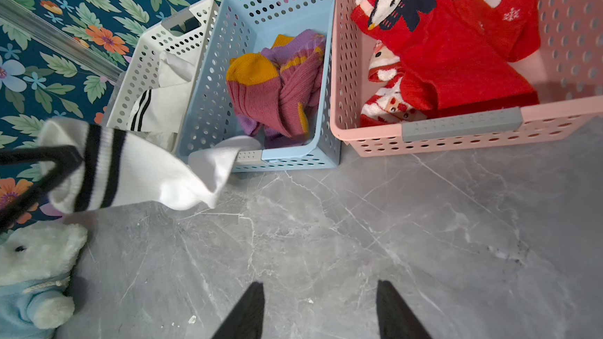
Prompt: What's the horizontal offset of the white sock at x=141, y=174 from the tool tip in this view?
Response: Left 163 millimeters

Prompt: Along the approach vector, what's the offset from the TCP to the white sock at x=141, y=174?
Response: 127 millimeters

